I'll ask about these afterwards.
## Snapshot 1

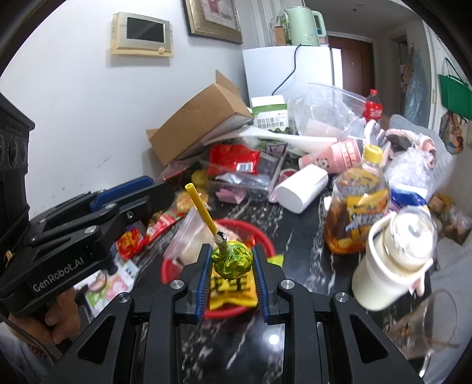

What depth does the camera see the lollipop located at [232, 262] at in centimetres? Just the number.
10.4
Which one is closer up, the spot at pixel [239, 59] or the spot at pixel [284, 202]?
spot at pixel [284, 202]
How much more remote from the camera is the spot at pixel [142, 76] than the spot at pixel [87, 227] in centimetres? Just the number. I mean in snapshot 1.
32.2
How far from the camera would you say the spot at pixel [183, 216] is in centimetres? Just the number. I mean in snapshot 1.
44.6
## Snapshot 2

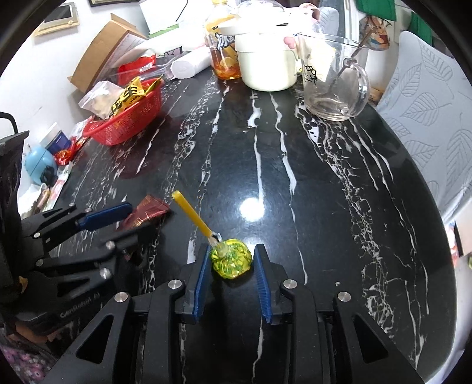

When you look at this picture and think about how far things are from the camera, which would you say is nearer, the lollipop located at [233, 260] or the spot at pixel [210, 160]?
lollipop located at [233, 260]
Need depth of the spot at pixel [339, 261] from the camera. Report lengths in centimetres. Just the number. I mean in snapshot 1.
28.3
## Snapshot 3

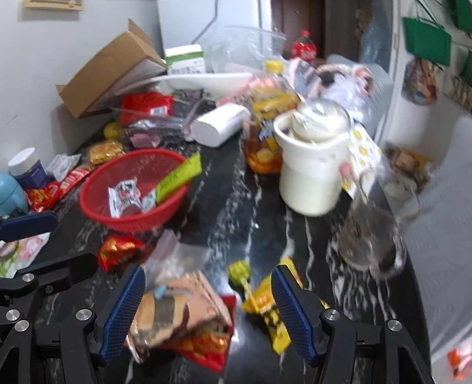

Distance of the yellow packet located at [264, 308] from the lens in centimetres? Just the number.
20.6
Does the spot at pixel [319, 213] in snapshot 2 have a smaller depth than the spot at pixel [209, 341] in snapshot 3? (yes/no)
yes
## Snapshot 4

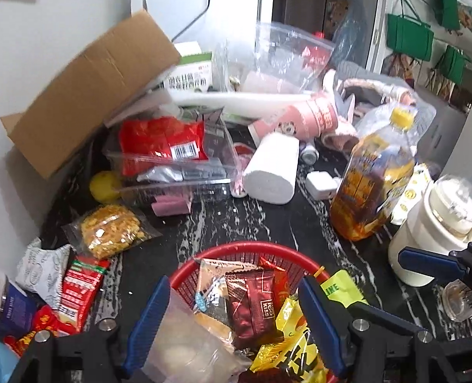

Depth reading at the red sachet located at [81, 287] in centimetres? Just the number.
23.3
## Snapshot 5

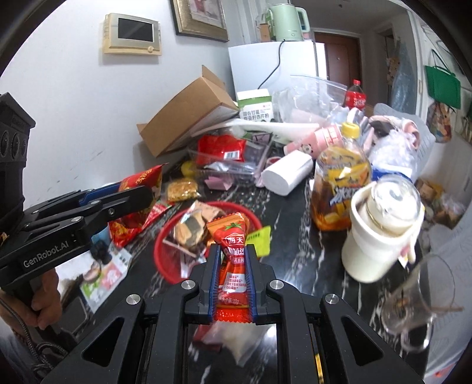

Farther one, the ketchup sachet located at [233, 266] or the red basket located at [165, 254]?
red basket
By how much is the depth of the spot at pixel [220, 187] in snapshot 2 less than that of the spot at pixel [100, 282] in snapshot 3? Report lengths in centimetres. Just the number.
7.7
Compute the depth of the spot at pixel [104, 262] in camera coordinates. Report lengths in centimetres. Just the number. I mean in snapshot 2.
9.7
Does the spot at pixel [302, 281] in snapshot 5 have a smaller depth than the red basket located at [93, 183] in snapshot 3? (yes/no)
yes
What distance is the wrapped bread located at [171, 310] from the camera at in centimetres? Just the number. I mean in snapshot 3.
18.3
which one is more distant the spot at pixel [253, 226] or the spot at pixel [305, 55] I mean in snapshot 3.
spot at pixel [305, 55]
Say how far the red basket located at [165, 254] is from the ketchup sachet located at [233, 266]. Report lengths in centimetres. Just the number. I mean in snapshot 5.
21.7
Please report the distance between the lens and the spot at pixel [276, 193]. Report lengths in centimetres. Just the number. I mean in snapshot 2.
15.4
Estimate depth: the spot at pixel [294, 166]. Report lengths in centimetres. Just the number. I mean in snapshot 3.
29.5
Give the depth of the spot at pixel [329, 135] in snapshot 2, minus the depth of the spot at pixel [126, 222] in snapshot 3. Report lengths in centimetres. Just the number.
-7.9
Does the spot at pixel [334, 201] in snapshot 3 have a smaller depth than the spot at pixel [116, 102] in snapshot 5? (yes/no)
yes
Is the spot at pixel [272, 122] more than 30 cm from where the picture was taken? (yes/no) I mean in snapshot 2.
no
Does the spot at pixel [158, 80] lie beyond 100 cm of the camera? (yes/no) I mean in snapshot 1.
no
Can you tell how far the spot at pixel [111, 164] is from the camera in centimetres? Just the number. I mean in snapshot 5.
41.7
